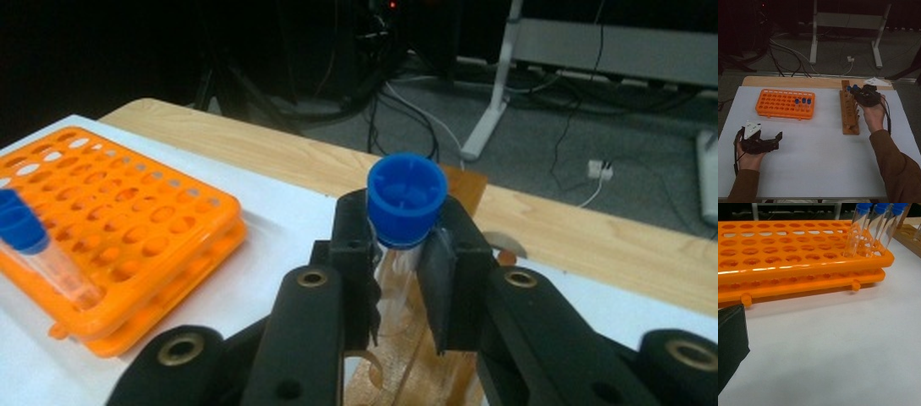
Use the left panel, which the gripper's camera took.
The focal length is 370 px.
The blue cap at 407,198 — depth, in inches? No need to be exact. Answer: Approx. 3 inches.
